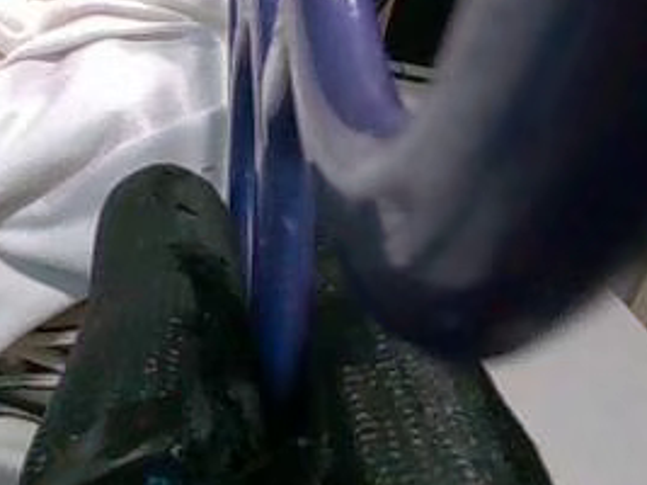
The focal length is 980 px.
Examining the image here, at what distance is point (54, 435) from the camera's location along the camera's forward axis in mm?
65

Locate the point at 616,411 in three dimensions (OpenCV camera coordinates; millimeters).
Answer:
(132, 76, 487)

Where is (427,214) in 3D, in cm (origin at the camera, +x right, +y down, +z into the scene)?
(0.6, -0.2, 6.2)

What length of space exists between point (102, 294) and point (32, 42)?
0.189 meters

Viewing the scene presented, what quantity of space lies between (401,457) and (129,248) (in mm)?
27

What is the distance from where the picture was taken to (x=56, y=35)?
0.245 metres

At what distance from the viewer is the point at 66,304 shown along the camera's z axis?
23.0 centimetres

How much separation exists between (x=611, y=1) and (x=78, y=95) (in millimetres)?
193

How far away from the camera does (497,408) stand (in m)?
0.070

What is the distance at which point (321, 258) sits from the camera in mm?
75

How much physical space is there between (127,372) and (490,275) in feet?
0.079

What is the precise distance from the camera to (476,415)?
0.224ft

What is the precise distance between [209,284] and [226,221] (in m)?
0.014

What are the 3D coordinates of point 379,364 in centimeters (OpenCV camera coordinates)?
(0.3, 0.8, 6.8)

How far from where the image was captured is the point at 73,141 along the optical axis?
221 mm

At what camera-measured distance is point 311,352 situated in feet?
0.230

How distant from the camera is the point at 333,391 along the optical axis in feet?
0.220
